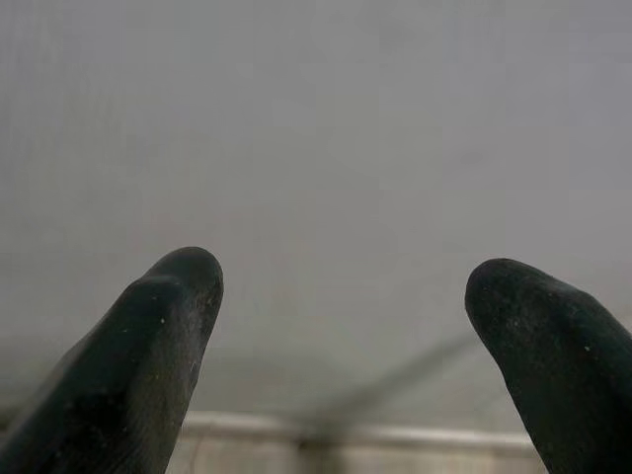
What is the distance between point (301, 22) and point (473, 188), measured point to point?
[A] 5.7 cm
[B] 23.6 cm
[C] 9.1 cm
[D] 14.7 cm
D
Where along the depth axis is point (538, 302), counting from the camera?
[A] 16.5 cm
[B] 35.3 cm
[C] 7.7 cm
C
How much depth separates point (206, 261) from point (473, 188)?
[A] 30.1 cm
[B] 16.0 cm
B
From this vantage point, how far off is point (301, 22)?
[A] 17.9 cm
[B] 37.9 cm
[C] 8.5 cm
A
